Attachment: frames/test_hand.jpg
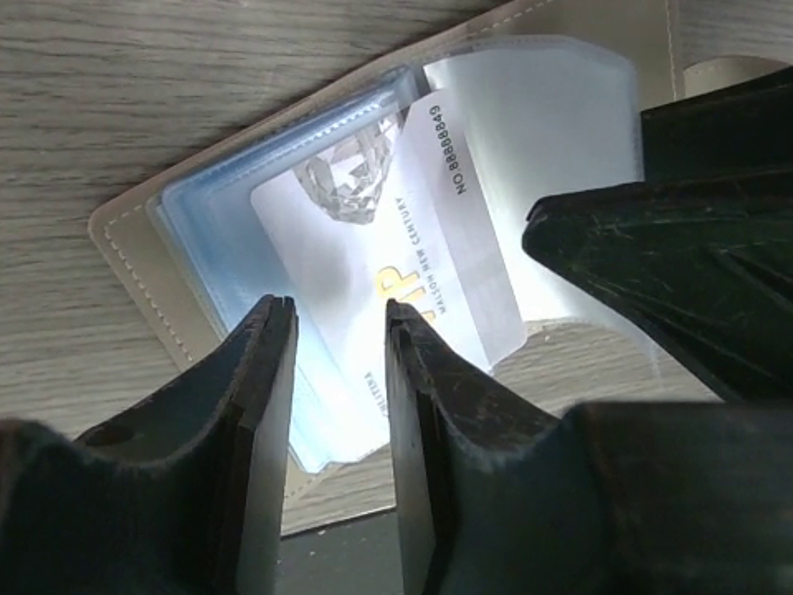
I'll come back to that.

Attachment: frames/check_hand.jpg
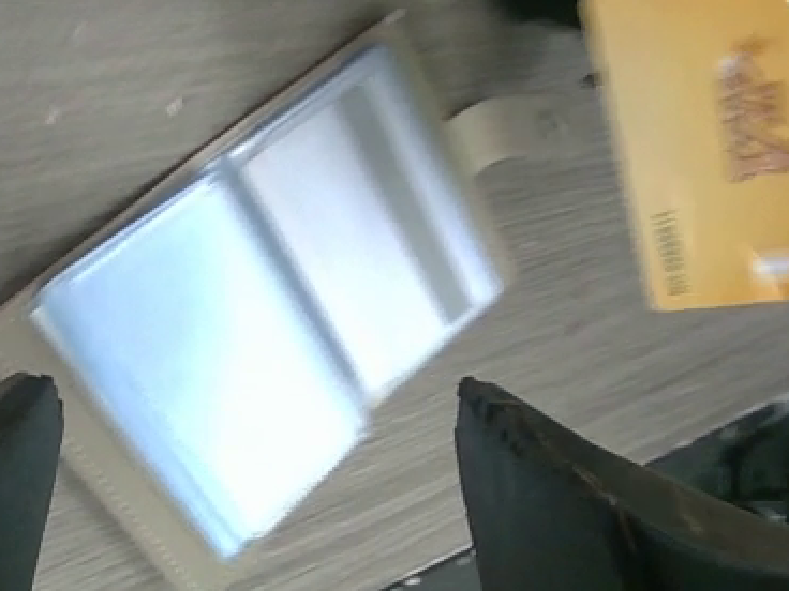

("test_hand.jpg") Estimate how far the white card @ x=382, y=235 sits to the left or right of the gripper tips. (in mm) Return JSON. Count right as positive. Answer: {"right_mm": 11}
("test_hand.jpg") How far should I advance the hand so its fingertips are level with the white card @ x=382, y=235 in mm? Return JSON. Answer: {"answer_mm": 22}
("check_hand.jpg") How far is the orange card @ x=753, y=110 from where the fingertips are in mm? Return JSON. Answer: {"answer_mm": 117}
